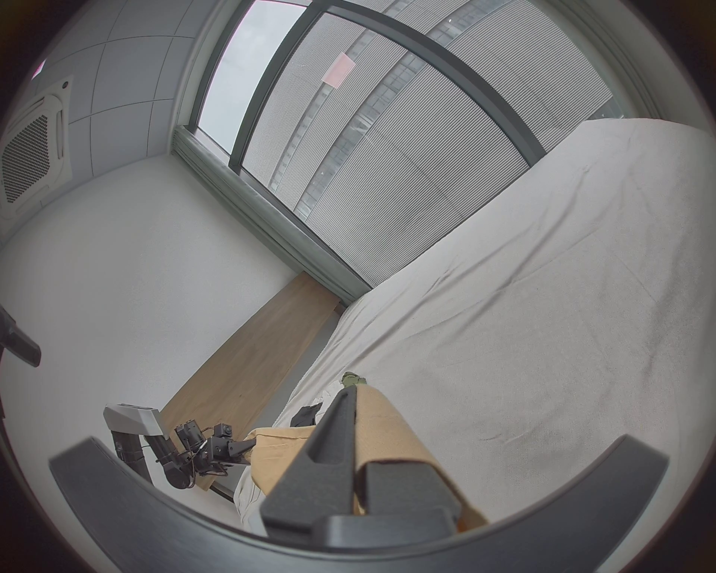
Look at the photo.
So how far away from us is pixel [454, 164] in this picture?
Depth: 91.1 cm.

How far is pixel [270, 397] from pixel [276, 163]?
About 161.2 cm apart.

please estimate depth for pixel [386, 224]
Pixel [386, 224] sits about 126.3 cm away.

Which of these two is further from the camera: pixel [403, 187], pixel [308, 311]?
Pixel [308, 311], I'd say.

